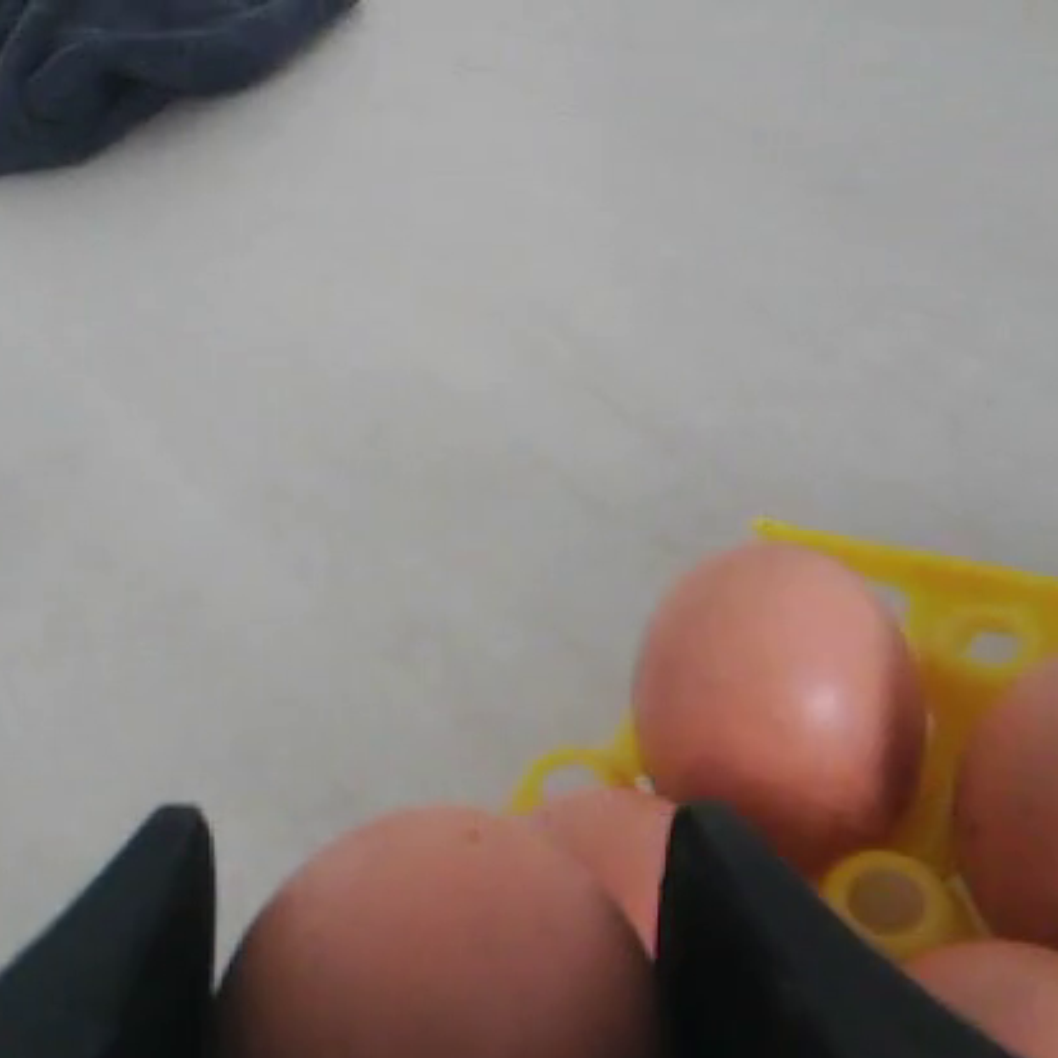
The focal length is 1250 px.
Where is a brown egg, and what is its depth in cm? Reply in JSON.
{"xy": [437, 1051], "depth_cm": 9.1}
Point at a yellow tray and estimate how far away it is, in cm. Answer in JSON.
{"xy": [980, 623], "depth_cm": 21.8}
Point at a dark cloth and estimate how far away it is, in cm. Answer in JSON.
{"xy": [47, 77], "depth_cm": 51.3}
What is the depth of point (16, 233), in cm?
50.6
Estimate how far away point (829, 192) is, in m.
0.380
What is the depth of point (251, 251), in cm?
44.8
